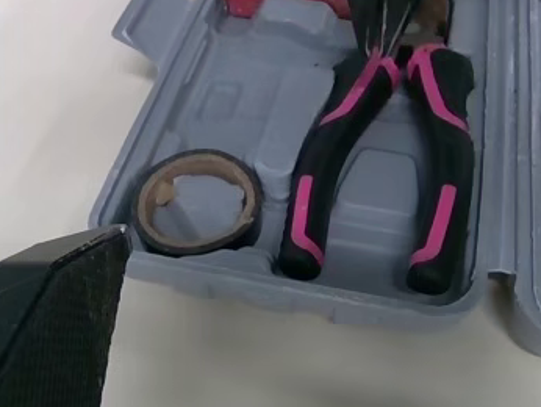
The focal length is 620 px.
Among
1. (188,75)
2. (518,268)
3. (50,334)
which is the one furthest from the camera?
(188,75)

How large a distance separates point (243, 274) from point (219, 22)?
5.13 inches

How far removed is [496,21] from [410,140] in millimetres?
67

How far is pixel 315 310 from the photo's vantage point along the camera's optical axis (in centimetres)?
18.0

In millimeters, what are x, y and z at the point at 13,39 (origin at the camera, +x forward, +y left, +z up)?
(279, 117, 74)

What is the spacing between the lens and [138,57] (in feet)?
0.870

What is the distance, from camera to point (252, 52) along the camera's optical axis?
9.92 inches

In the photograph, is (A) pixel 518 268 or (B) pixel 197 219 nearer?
(A) pixel 518 268

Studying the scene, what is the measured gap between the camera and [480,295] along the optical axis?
0.170 meters

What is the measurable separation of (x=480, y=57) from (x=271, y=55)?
83mm

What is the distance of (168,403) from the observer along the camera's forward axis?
17.3 centimetres

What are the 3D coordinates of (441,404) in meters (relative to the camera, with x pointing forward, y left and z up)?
(0.169, -0.047, -0.056)

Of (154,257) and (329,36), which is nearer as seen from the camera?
(154,257)

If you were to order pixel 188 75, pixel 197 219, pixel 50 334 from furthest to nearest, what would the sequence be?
pixel 188 75 > pixel 197 219 > pixel 50 334

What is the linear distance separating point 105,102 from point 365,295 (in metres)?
0.139

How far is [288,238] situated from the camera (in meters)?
0.185

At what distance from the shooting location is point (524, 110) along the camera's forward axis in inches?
8.35

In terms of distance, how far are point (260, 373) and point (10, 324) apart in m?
0.120

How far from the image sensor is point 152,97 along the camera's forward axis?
226mm

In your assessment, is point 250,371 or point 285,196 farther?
point 285,196

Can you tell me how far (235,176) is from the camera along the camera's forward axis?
8.23 inches

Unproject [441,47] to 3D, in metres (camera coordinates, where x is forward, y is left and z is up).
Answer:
(0.229, -0.064, 0.059)

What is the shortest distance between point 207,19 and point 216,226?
10.1 cm
